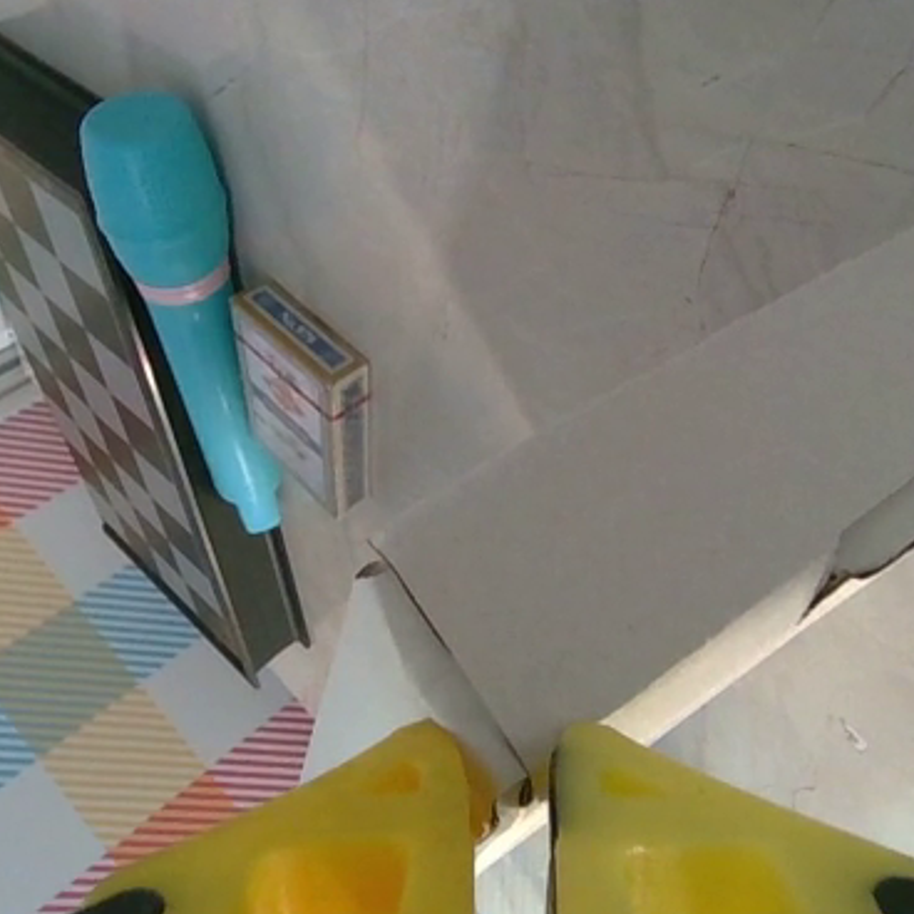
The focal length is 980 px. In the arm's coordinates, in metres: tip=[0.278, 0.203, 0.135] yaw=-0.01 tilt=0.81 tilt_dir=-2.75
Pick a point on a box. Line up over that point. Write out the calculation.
Box: pixel (304, 373)
Going straight down, the gripper lands at: (515, 781)
Offset right in the picture ≈ -0.212 m
Offset up in the picture ≈ -0.141 m, after correcting for the viewing angle (in raw pixels, the point is above the landing spot)
Picture right, in the arm's axes = (cos(yaw), sin(yaw)) = (cos(-0.01), sin(-0.01)) = (1.000, -0.010)
Picture up, in the arm's axes = (-sin(yaw), cos(yaw)) = (0.010, 1.000)
Move = offset right * picture right + offset up * picture up = -0.212 * (1.000, -0.010) + (-0.141) * (0.010, 1.000) = (-0.213, -0.139) m
Target = tip + move = (0.278, 0.203) + (-0.213, -0.139) = (0.065, 0.064) m
Distance to move = sqrt((-0.213)^2 + (-0.139)^2) = 0.254 m
Lined up before moving (within 0.02 m)? 0.254 >= 0.02, so no
